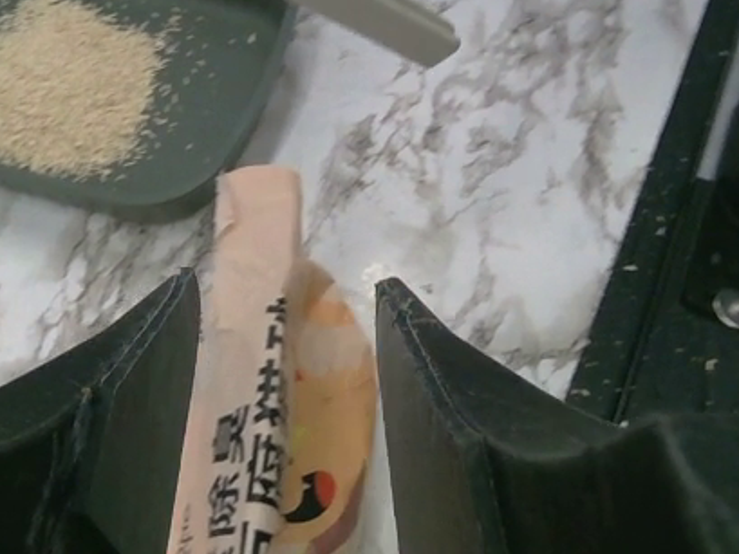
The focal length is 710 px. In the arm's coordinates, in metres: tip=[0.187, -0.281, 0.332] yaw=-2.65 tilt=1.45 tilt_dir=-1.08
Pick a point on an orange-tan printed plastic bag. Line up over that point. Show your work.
Orange-tan printed plastic bag: at (277, 448)
Where the gripper would land: (311, 496)
Error right in the image ≈ -0.011 m
Error up in the image ≈ 0.005 m
Image right, in the arm's axes = (cos(yaw), sin(yaw)) = (cos(-2.65), sin(-2.65)) = (-0.882, -0.472)
Image up, in the arm's axes = (-sin(yaw), cos(yaw)) = (0.472, -0.882)
Move = error right · image right + error up · image up = -0.011 · (-0.882, -0.472) + 0.005 · (0.472, -0.882) = (0.012, 0.001) m
Target = tip + move = (0.187, -0.281) + (0.012, 0.001) = (0.199, -0.280) m
Distance to move = √(0.012² + 0.001²) = 0.012 m
Already lined up (within 0.02 m)? 0.012 < 0.02, so yes
